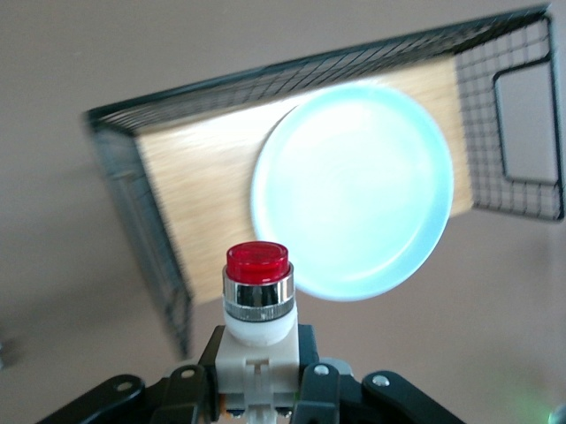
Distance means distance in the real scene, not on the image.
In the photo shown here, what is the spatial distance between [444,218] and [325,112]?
15.5 centimetres

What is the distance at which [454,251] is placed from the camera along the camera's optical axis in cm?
55.2

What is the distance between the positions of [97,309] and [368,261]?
34.4 centimetres

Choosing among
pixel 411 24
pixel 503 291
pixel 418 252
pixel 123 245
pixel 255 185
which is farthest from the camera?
pixel 503 291

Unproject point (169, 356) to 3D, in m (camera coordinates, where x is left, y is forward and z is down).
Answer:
(0.159, 0.467, 0.193)

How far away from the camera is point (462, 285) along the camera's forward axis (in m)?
0.57

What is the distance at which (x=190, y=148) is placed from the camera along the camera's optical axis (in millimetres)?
279

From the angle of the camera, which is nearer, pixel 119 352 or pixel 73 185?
pixel 73 185

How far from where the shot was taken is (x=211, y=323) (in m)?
0.47

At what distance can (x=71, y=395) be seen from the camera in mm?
444

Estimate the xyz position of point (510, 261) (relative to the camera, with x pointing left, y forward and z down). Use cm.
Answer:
(-38.7, 58.4, 7.8)

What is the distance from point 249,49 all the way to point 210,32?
5.1cm

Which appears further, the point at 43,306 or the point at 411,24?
the point at 411,24

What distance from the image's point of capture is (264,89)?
0.811ft

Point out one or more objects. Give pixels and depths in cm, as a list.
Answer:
- small red-capped white button (257, 296): 13.3 cm

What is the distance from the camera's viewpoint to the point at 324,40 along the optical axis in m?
0.44

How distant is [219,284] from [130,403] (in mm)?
200

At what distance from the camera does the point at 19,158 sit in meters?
0.38
